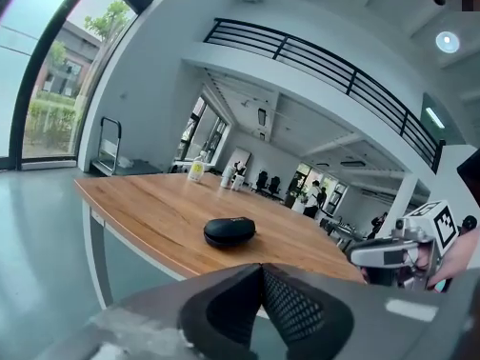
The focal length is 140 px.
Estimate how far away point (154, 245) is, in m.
0.224
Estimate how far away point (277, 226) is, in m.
0.601
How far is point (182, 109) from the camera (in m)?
2.719
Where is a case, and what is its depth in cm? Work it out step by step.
Pixel: (229, 230)
Edges: (229, 218), (230, 246)
Size in pixels = sqrt((230 - 229)^2 + (246 - 218)^2) = 28 px
True size ≈ 6.5 cm
Depth = focal length * true size / size in pixels = 140 * 6.5 / 28 = 32.5 cm
